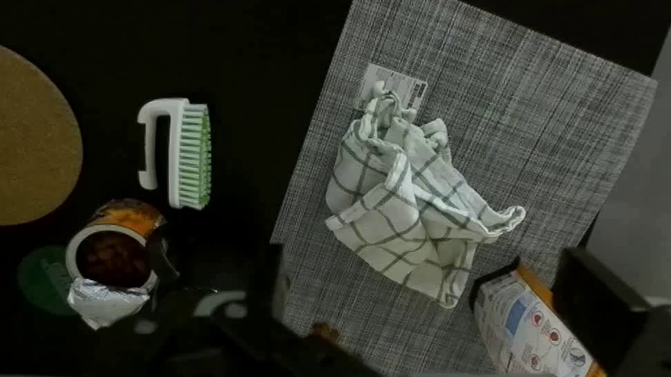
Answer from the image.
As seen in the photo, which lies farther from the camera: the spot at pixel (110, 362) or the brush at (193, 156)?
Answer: the brush at (193, 156)
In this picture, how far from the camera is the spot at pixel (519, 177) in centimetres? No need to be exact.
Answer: 53 cm
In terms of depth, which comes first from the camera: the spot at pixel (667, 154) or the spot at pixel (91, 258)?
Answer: the spot at pixel (91, 258)
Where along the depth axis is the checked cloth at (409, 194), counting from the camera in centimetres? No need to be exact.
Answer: 43 cm
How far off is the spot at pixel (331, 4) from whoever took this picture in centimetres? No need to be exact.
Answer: 45 cm
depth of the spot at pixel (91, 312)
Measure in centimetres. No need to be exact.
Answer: 46 cm
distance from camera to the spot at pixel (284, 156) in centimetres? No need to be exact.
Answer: 50 cm
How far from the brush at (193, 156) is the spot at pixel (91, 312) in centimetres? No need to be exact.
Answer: 18 cm
